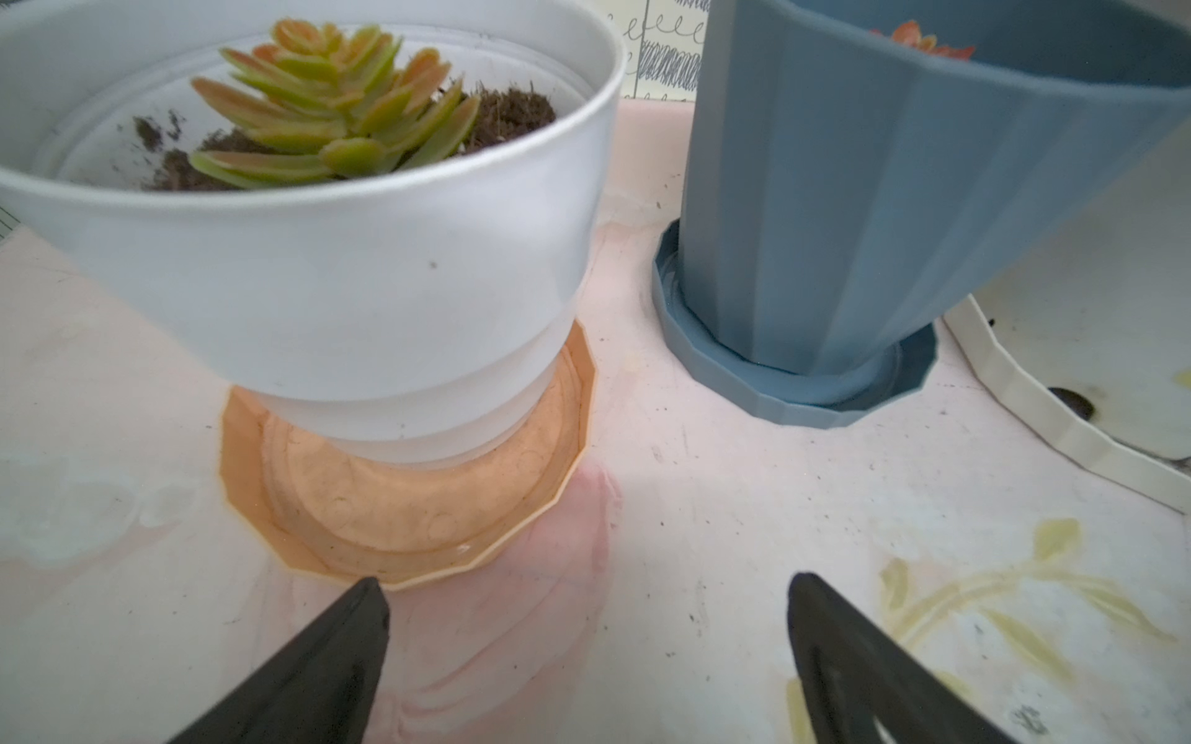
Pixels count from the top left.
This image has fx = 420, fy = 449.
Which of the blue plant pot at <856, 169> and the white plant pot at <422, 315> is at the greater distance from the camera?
The blue plant pot.
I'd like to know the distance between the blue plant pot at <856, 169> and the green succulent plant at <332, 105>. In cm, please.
Around 13.1 cm.
